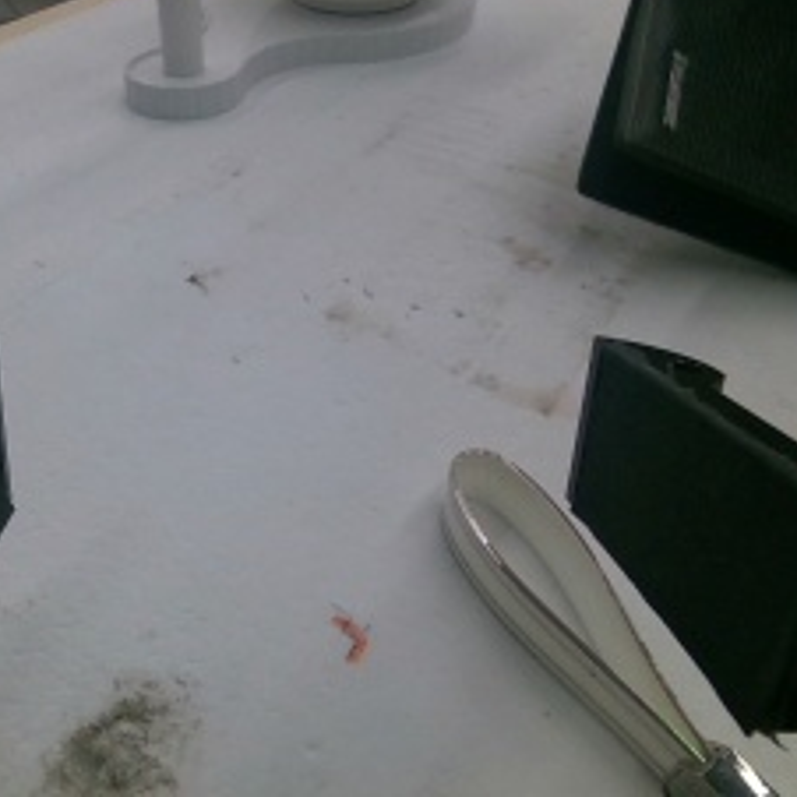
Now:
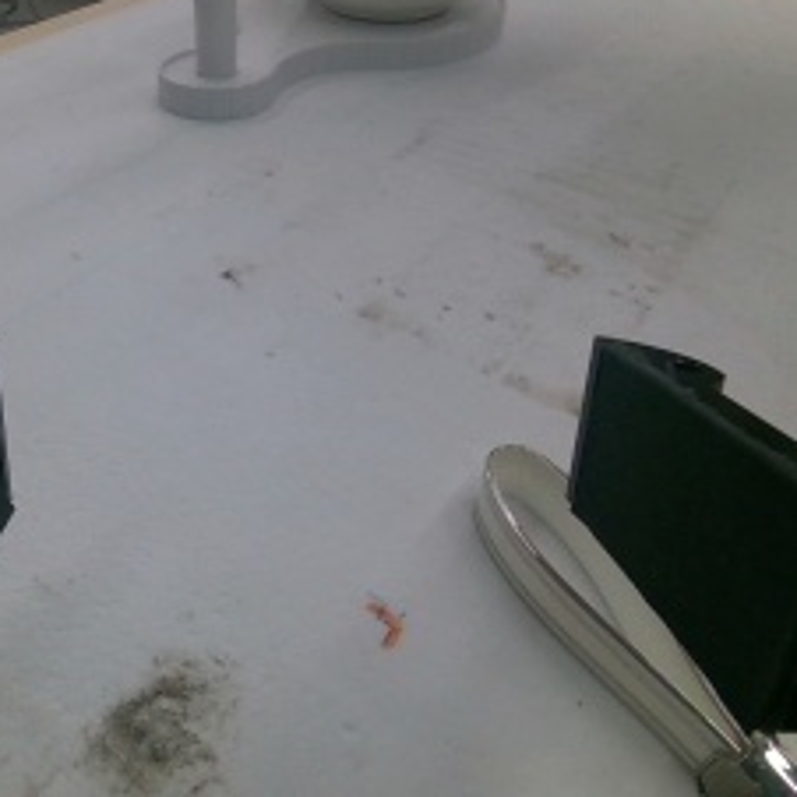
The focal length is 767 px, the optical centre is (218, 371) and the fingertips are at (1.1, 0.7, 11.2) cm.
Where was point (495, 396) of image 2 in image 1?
[464, 397]
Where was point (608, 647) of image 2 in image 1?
[574, 656]
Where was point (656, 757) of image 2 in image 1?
[625, 768]
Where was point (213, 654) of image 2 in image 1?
[174, 674]
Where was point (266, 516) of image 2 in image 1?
[230, 529]
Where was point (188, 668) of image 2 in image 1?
[149, 689]
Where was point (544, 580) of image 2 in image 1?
[509, 588]
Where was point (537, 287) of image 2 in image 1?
[507, 283]
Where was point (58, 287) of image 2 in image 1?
[21, 297]
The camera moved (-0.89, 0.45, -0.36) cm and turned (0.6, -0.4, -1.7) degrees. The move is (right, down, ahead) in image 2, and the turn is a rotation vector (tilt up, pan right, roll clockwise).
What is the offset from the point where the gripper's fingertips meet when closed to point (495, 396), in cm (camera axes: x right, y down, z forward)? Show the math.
In image 1: (464, 397)
Lens distortion: small
Without the rotation = (464, 397) rotated by (-0.6, 0.4, 1.7) degrees = (469, 412)
Disparity in x = 469 - 495 = -26 px
Pixels from centre = 469 - 218 = 251 px
Depth = (focal length * move right - pixels from centre * move ahead) / disparity = (767 * (-0.89) - 251 * (-0.36)) / (-26) = (-682.63 - (-90.36)) / (-26) = -592.27 / (-26) = 22.8 cm
Right of the camera = (x - centre x) * depth / focal length = (495 - 218) * 22.8 / 767 = 8.2 cm
Down from the camera = (y - centre y) * depth / focal length = (396 - 371) * 22.8 / 767 = 0.7 cm
From the fingertips = (right, down, depth) - fingertips = (8.2, 0.7, 22.8) - (1.1, 0.7, 11.2) = (7.1, 0.0, 11.6) cm
Between the fingers? no
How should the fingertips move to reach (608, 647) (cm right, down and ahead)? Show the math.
In image 1: (574, 656)
Lens distortion: small
Without the rotation = (574, 656) rotated by (-0.6, 0.4, 1.7) degrees = (573, 677)
Disparity in x = 573 - 608 = -35 px
Pixels from centre = 573 - 218 = 355 px
Depth = (focal length * move right - pixels from centre * move ahead) / disparity = (767 * (-0.89) - 355 * (-0.36)) / (-35) = (-682.63 - (-127.8)) / (-35) = -554.83 / (-35) = 15.9 cm
Right of the camera = (x - centre x) * depth / focal length = (608 - 218) * 15.9 / 767 = 8.1 cm
Down from the camera = (y - centre y) * depth / focal length = (647 - 371) * 15.9 / 767 = 5.7 cm
From the fingertips = (right, down, depth) - fingertips = (8.1, 5.7, 15.9) - (1.1, 0.7, 11.2) = (7.0, 5.0, 4.7) cm
Between the fingers? no
